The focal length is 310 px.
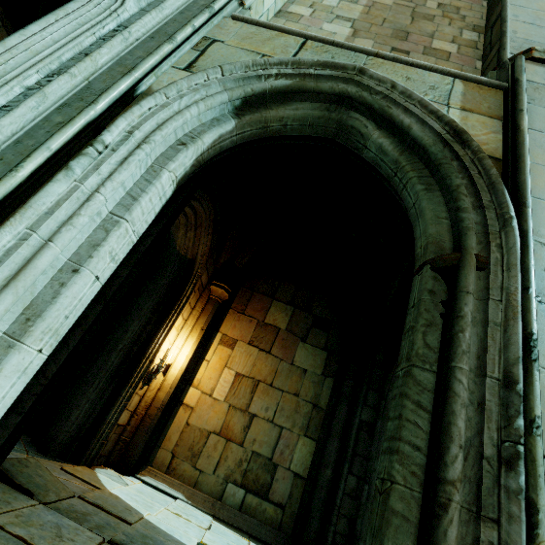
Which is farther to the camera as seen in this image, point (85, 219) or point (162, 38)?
point (162, 38)

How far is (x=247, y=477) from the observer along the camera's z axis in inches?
260

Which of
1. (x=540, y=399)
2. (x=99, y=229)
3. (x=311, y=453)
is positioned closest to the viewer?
(x=540, y=399)

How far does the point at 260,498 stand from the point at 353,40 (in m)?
8.73

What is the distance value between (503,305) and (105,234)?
2.93 m

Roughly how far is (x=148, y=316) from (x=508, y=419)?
6.07 meters

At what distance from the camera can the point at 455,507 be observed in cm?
154

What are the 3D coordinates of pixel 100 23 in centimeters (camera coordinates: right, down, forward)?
(-174, -250, 313)

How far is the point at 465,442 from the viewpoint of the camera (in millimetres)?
1739

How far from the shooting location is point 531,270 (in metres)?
2.17

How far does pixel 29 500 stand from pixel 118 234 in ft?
9.77

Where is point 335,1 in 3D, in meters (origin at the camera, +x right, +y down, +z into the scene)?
(1.14, -4.94, 5.83)

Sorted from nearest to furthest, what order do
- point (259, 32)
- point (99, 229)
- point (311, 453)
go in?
point (99, 229) → point (259, 32) → point (311, 453)

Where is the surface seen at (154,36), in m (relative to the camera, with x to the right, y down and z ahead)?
(-1.30, -2.58, 3.42)

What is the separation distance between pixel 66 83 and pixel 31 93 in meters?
0.30

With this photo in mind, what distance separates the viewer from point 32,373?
6.84ft

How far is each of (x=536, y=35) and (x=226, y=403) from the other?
331 inches

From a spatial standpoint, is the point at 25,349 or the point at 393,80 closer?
the point at 25,349

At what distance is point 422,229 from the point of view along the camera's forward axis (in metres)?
2.89

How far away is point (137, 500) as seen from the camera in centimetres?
471

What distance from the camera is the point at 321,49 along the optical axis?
383 centimetres

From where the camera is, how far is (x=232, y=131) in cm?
334
